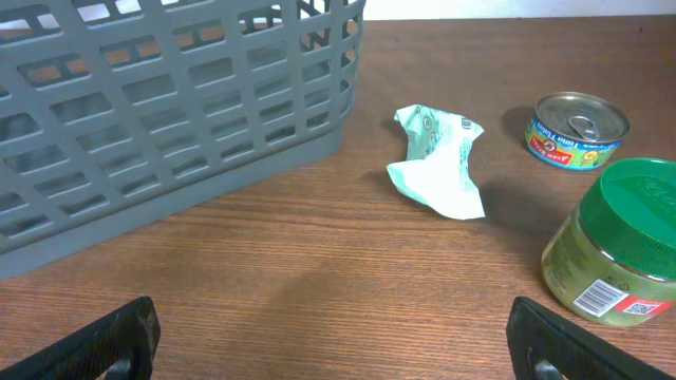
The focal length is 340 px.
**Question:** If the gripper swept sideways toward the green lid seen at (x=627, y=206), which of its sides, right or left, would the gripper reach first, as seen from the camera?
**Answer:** left

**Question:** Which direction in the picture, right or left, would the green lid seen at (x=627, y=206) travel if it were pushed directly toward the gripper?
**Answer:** left

